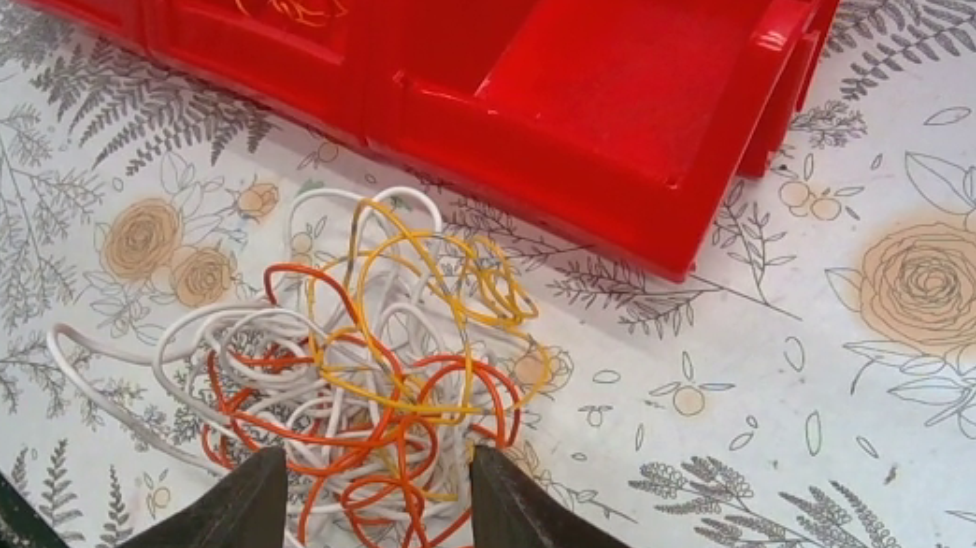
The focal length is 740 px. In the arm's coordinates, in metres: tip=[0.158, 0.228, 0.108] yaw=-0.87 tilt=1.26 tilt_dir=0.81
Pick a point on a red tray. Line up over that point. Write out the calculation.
Red tray: at (584, 68)
Where the gripper would land: (480, 534)
Offset right in the picture ≈ 0.049 m
Offset up in the picture ≈ 0.167 m
Picture right, in the arm's axes = (cos(yaw), sin(yaw)) = (cos(-0.87), sin(-0.87)) = (0.645, -0.764)
Picture up, in the arm's axes = (-sin(yaw), cos(yaw)) = (0.764, 0.645)
Move = offset right · picture right + offset up · picture up = 0.049 · (0.645, -0.764) + 0.167 · (0.764, 0.645) = (0.159, 0.070) m
New position = tip + move = (0.158, 0.228) + (0.159, 0.070) = (0.317, 0.298) m
Length of the move = √(0.159² + 0.070²) = 0.174 m
Lined up before the move (within 0.02 m)? 0.174 ≥ 0.02, so no
